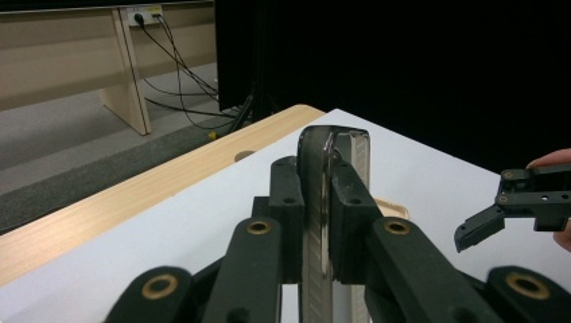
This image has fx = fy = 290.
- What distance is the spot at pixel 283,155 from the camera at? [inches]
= 19
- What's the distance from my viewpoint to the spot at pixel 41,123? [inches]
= 68
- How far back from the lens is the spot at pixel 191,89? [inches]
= 85
